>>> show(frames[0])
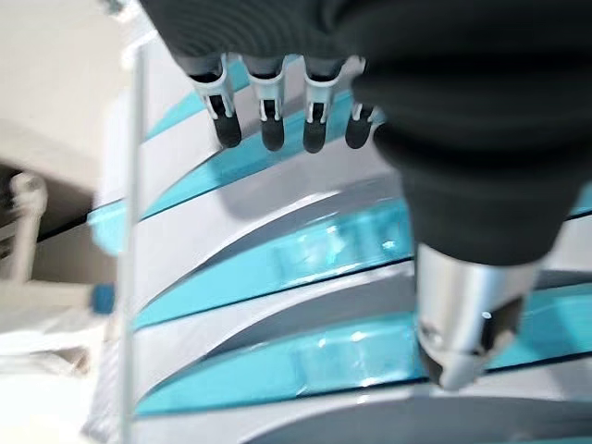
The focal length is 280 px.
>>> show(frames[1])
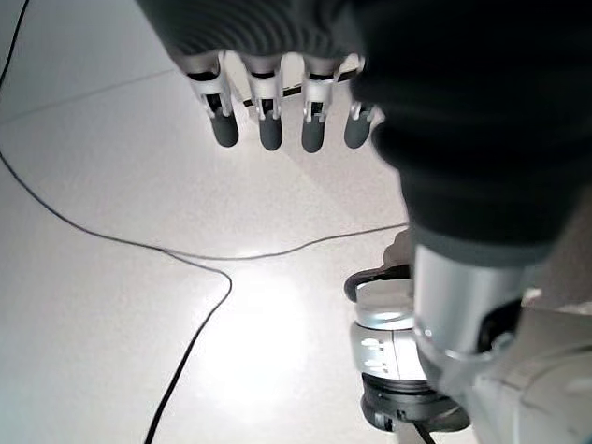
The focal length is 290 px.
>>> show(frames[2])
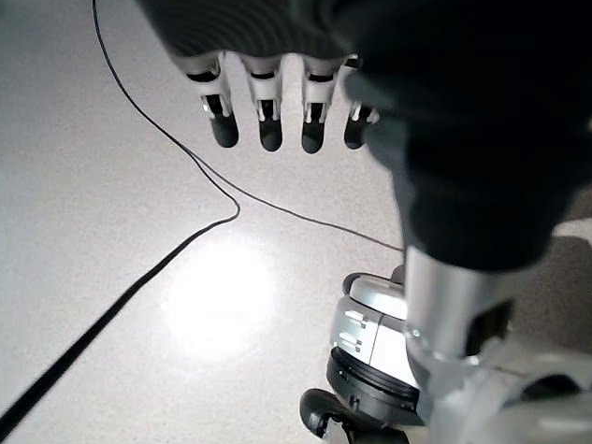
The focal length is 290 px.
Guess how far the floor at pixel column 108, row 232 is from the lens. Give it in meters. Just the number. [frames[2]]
0.665
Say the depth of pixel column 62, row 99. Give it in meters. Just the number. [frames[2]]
0.785
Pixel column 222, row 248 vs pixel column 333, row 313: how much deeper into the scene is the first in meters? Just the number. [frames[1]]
0.093
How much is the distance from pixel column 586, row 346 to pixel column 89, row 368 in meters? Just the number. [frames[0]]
1.352
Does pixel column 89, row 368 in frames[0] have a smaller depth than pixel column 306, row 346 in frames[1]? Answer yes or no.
No.
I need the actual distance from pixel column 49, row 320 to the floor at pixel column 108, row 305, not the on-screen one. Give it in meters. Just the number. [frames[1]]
0.163
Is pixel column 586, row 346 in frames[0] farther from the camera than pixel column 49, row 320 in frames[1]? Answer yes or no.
No.
